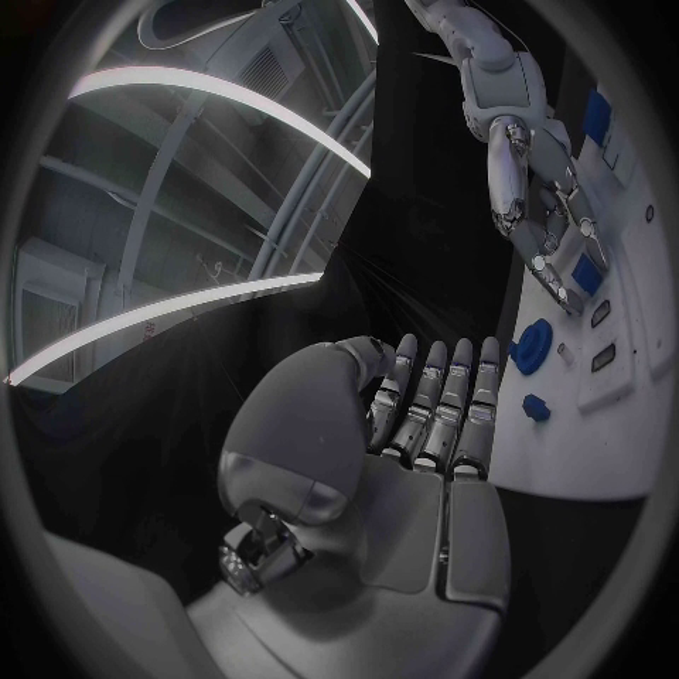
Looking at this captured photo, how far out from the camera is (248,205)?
1.920 meters

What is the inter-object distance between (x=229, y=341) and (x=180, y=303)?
30.46 inches

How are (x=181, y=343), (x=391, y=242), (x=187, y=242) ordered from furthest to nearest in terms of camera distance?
(x=187, y=242) > (x=391, y=242) > (x=181, y=343)

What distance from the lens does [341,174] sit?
7.987 feet

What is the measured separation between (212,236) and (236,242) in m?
0.344

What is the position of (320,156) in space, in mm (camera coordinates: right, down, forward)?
(-304, -2113, 2264)

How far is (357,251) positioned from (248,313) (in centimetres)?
95.5

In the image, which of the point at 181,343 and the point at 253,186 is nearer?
the point at 181,343

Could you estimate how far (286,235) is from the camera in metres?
2.400

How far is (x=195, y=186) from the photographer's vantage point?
1.402 m

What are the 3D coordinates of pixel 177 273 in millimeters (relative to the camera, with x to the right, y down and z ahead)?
(-1982, -662, 1787)

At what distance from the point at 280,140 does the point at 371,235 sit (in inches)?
71.84

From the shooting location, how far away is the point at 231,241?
209.1 cm

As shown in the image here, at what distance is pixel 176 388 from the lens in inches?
21.02

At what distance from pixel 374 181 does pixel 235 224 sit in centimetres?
171.3

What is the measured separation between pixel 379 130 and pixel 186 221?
200.4 cm

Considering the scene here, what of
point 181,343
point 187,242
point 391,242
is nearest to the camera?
point 181,343

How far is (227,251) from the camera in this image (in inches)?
84.61

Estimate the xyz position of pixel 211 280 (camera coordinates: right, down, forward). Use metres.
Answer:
(-1.725, -0.652, 2.179)

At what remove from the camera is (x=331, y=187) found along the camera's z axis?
99.37 inches

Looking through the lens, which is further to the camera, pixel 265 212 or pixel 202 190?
pixel 265 212

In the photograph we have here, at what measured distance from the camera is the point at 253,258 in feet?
8.069

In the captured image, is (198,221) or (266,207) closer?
(198,221)
